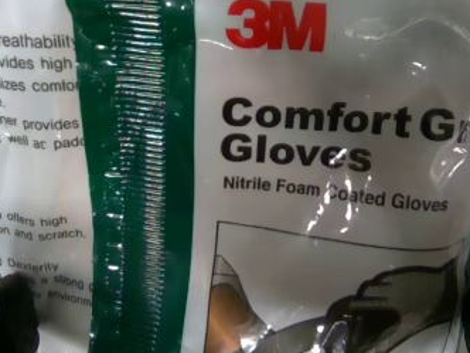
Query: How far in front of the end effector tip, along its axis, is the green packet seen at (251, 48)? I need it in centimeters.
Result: 0.7 centimeters
